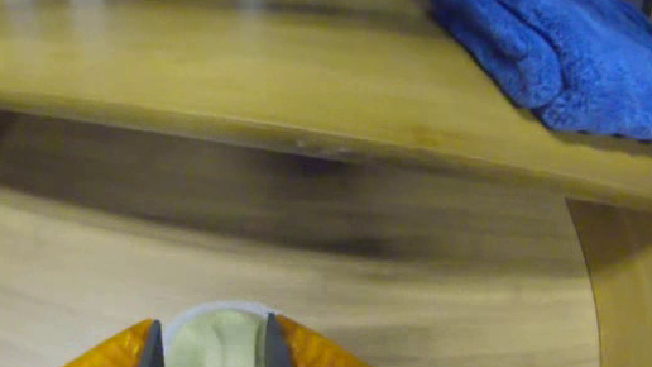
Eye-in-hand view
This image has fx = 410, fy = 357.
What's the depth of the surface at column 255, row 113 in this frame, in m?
0.142 metres, roughly.
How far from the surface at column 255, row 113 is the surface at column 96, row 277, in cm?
Around 15.0 centimetres.
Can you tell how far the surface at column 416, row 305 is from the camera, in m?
Maybe 0.229 metres.
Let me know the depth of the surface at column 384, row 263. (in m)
Depth: 0.246 metres.
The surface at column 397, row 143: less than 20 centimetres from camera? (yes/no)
Yes.
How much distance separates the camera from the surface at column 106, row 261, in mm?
Around 211 millimetres.
